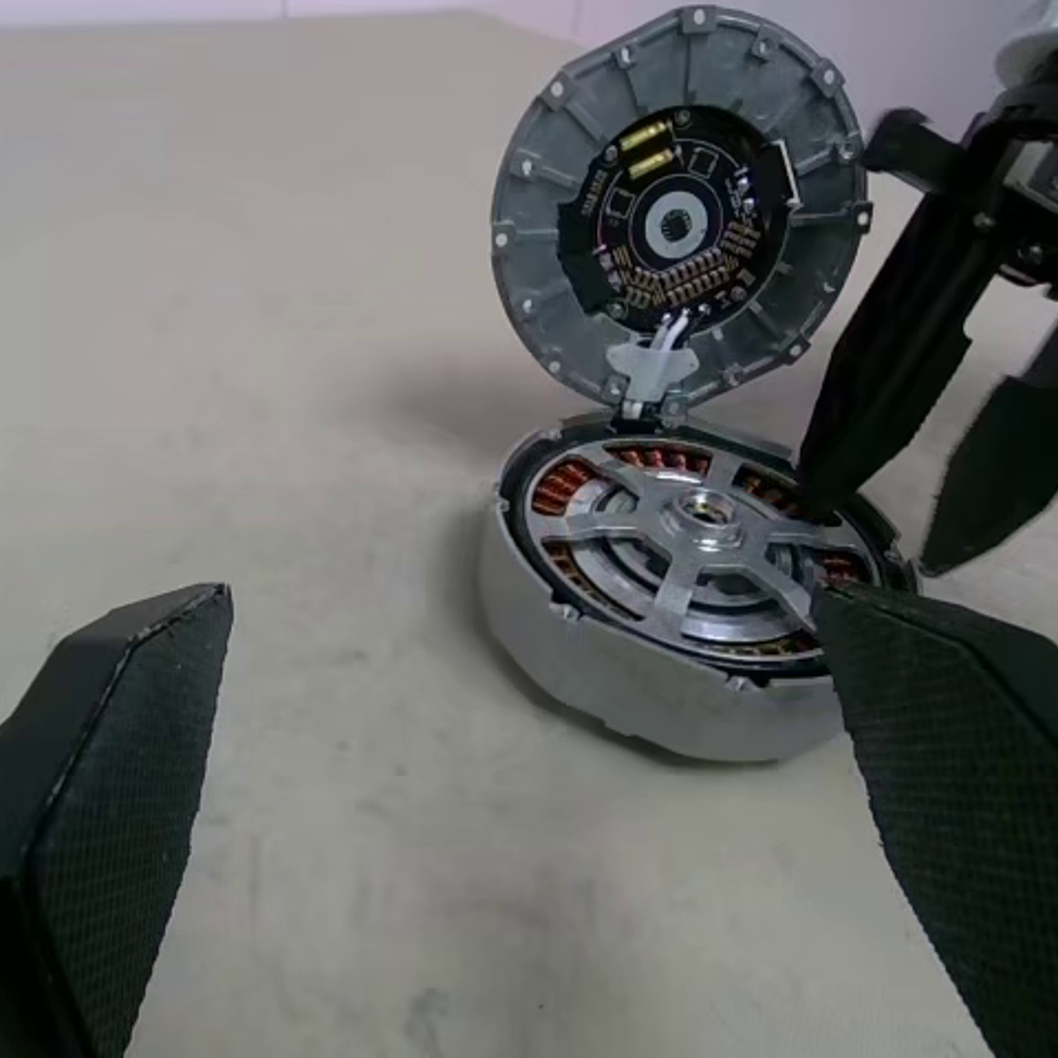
How wide must the gripper open to fit around the lid? In centimetres, please.
8.3 centimeters

Estimate how far from the lens the lid is. In centimetres, please.
20.1 centimeters

